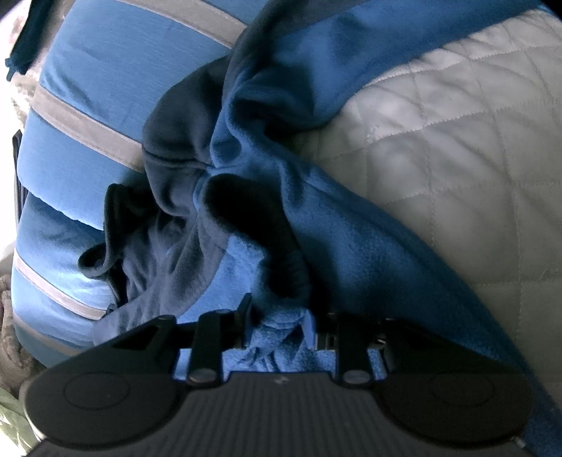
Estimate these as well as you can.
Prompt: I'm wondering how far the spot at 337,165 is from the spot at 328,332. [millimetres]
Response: About 115 millimetres

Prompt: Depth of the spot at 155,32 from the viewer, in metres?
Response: About 0.231 metres

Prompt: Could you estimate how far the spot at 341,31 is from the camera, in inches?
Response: About 6.3 inches

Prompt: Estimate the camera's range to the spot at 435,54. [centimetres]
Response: About 11.7 centimetres

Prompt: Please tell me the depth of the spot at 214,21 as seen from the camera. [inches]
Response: About 9.6 inches

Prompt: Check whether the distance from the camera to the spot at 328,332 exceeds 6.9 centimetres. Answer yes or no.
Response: Yes

